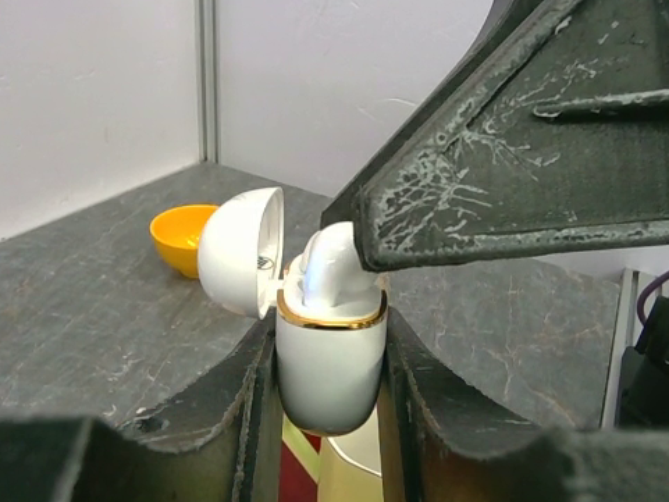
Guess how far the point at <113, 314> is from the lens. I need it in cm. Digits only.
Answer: 57.3
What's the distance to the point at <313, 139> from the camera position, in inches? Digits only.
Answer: 35.9
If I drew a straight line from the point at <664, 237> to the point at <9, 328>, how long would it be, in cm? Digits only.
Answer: 59.2
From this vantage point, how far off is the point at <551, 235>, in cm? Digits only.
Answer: 9.0
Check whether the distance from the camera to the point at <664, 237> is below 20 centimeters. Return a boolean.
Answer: True
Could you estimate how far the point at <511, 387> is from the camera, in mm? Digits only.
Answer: 526
